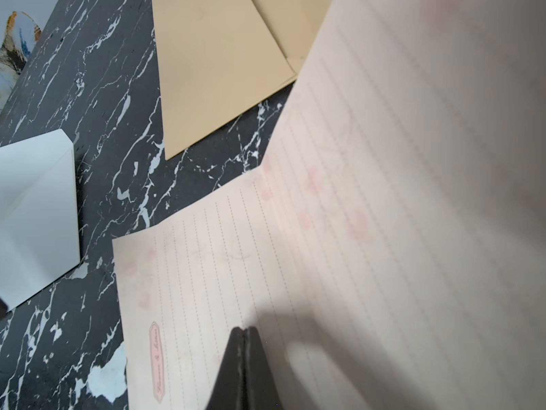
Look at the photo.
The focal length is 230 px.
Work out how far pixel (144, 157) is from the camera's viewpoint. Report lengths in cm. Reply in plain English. The distance from the camera to pixel (144, 157) is 15.8 centimeters.
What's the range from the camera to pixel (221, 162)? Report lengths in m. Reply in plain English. The distance from the camera to pixel (221, 162) is 0.131 meters.
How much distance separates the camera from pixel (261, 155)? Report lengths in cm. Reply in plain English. The range from the camera to pixel (261, 155) is 12.3 centimeters.
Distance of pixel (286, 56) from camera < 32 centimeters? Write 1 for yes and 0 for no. 1
